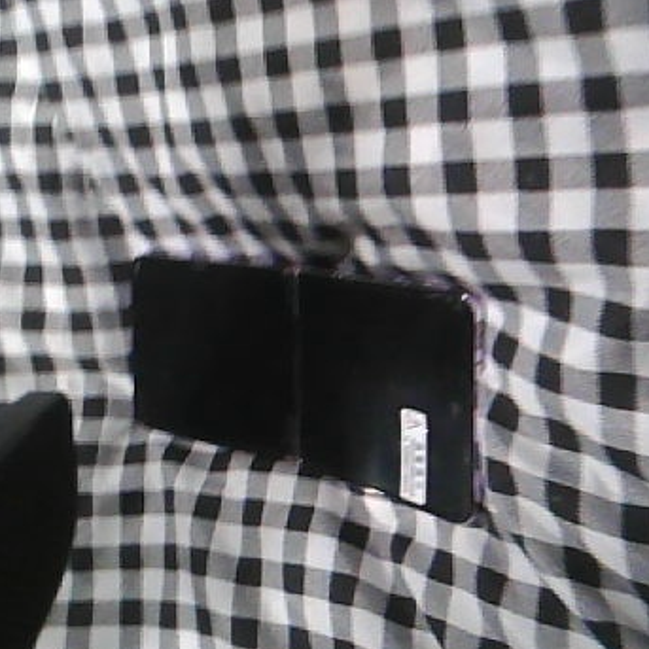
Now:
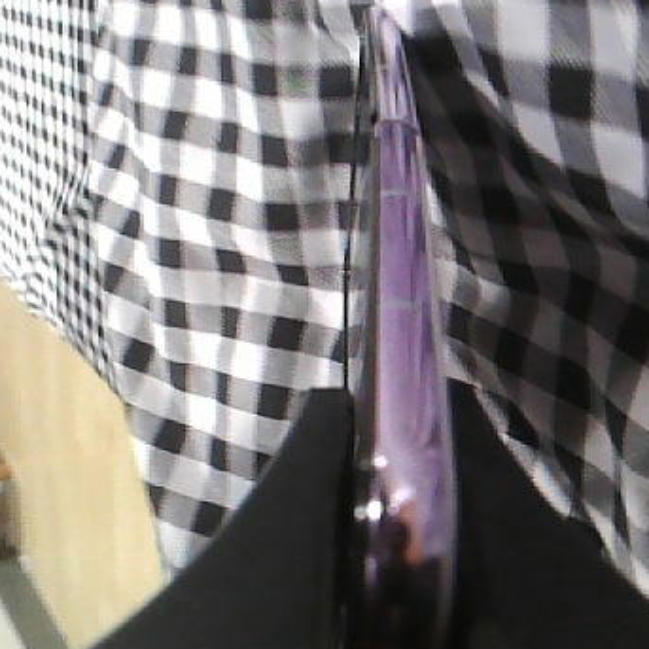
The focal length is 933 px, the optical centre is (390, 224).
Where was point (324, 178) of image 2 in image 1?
[102, 292]
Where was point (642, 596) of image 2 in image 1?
on the gripper
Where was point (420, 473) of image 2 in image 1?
moved
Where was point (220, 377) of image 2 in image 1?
hidden
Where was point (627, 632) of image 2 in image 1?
on the gripper
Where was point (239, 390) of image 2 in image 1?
hidden
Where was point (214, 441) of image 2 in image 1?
hidden
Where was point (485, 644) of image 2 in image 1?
on the gripper
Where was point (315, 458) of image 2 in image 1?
on the gripper
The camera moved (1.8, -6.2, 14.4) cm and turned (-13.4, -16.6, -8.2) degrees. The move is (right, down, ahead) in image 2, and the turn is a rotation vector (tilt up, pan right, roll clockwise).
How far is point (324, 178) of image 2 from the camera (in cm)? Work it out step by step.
Same point in image 1: (102, 292)
Lens distortion: small
With the camera's turn undone = (102, 292) rotated by (13.4, 16.6, 8.2) degrees = (388, 52)
Disparity in y = 52 - 178 = -126 px
Pixels from centre = 52 - 224 = -172 px
Depth = (focal length * move down - pixels from centre * move ahead) / disparity = (933 * (-6.2) - (-172) * 14.4) / (-126) = (-5784.6 - (-2476.8)) / (-126) = -3307.8 / (-126) = 26.3 cm
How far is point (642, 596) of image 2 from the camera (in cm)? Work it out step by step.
Same point in image 1: it moves with the camera, so can't triangulate
Depth: about 7.4 cm
